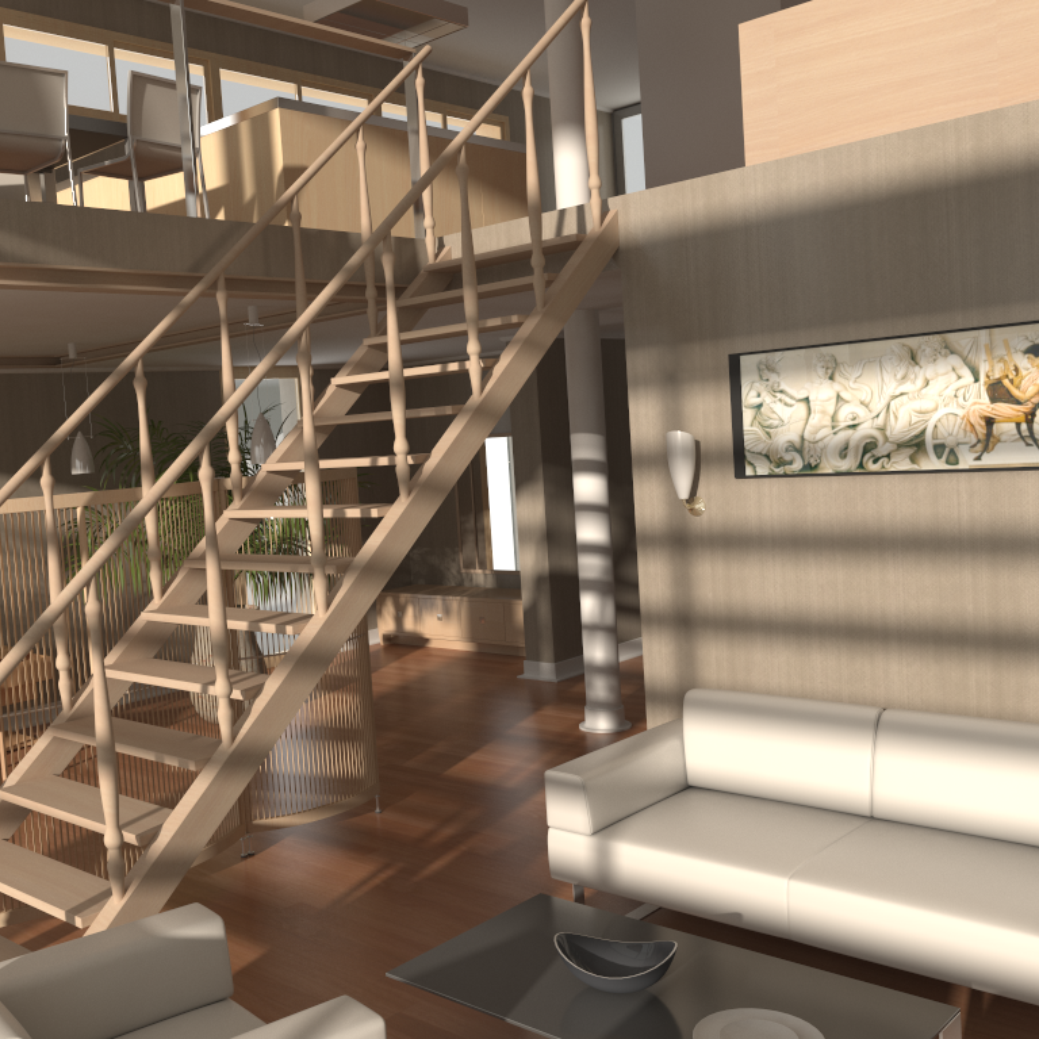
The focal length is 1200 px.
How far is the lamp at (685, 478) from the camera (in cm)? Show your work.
Opposite edges: (679, 430), (690, 514)
True size ≈ 34.1 cm
Size in the image = √((690 − 679)² + (514 − 430)²) = 85 px
Distance = focal length × true size / size in the image = 1200 × 34.1 / 85 = 481.4 cm
